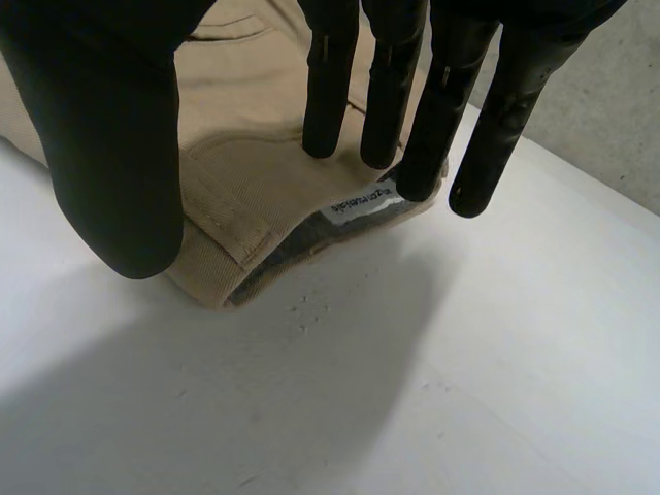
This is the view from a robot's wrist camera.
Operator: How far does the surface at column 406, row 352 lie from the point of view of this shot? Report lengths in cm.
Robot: About 25.4 centimetres from the camera.
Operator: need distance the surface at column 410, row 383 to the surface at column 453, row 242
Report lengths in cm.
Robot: Roughly 14.8 centimetres in a straight line.
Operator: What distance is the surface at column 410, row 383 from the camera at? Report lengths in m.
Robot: The surface at column 410, row 383 sits about 0.239 metres away.
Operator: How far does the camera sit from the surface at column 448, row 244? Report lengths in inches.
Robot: I'd estimate 13.4 inches.
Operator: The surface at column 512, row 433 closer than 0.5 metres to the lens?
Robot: yes
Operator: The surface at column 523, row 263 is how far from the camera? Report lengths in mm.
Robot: 366 millimetres or so.
